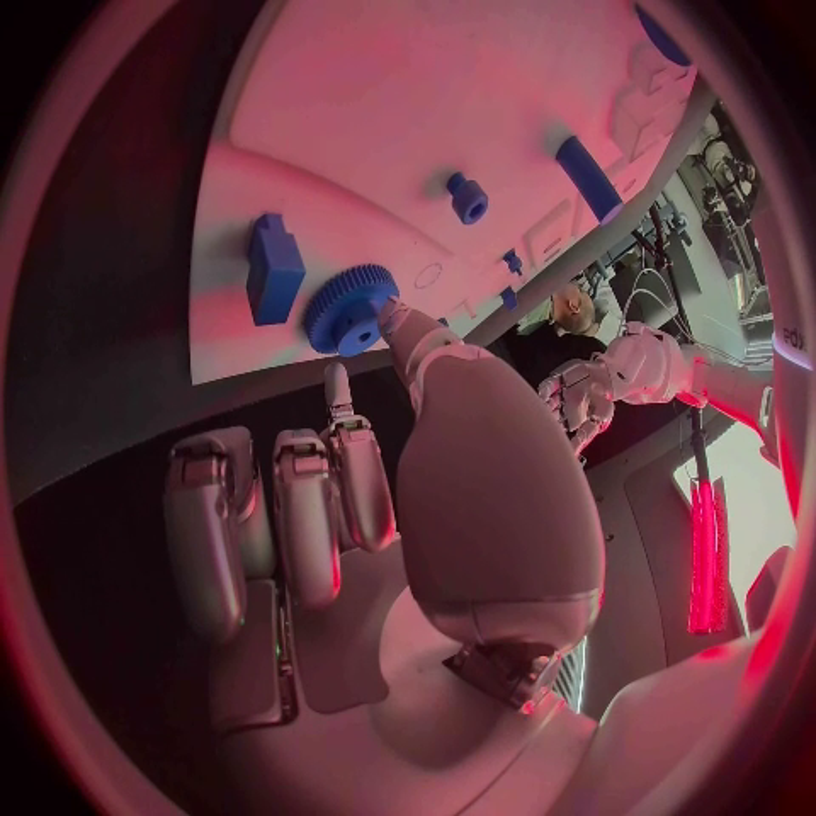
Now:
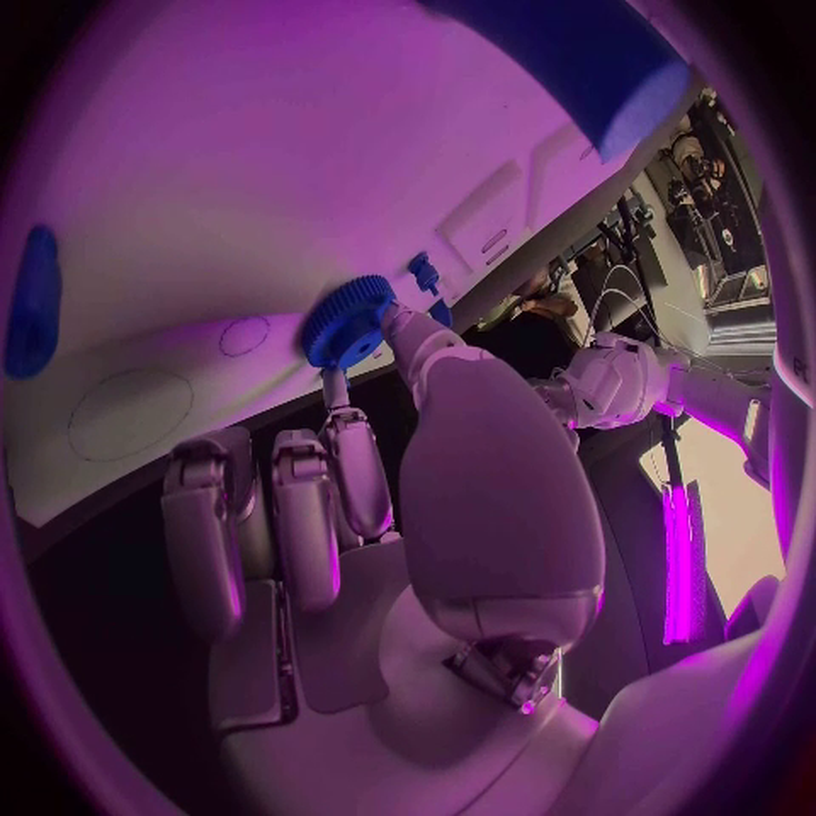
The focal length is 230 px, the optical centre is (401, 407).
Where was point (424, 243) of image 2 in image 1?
[515, 244]
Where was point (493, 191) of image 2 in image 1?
[556, 216]
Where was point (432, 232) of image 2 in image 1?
[521, 237]
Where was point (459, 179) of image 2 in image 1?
[541, 209]
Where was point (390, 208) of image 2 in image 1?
[512, 222]
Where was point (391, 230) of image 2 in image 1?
[507, 234]
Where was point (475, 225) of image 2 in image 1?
[544, 235]
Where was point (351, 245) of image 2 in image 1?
[491, 238]
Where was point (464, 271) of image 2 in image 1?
[529, 266]
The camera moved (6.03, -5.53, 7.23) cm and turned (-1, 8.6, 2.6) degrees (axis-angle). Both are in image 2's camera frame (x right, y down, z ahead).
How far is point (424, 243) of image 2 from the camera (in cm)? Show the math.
In image 1: (515, 244)
Lens distortion: too large to triangulate
Estimated depth ~ 11.7 cm
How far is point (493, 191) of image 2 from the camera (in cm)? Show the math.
In image 1: (556, 216)
Lens distortion: too large to triangulate
Estimated depth ~ 9.3 cm
